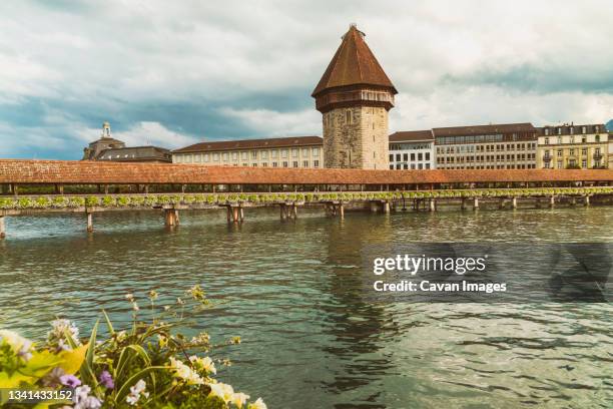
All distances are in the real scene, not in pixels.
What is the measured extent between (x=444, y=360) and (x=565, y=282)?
7.11 meters

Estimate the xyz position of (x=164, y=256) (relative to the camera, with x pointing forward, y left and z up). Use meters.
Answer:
(18.28, 6.13, -2.23)

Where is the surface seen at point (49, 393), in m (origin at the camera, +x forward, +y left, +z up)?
(1.77, 1.08, -0.79)

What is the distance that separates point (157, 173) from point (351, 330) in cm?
2964

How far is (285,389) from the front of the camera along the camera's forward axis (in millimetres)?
5719

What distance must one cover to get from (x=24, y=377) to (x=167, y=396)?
92cm

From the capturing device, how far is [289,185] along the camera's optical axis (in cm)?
4381

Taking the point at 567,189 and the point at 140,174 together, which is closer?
the point at 140,174

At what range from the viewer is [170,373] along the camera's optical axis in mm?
2809

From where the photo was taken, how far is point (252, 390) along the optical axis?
569 cm

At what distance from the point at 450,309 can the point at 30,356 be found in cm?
887

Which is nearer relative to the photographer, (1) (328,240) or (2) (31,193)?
(1) (328,240)

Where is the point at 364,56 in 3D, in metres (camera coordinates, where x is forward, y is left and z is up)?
(54.31, -7.40, 18.98)

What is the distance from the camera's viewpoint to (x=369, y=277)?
41.7 feet

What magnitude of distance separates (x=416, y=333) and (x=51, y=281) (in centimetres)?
1155

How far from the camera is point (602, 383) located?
5.69 meters

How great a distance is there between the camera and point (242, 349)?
23.5 feet

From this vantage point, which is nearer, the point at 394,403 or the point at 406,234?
the point at 394,403

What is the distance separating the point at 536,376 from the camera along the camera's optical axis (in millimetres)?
5953

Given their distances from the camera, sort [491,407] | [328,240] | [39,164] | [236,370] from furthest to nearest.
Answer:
[39,164] → [328,240] → [236,370] → [491,407]

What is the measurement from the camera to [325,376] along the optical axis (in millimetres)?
6082

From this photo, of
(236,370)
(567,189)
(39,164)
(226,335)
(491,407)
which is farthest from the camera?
(567,189)

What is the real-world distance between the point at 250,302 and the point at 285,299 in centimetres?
86
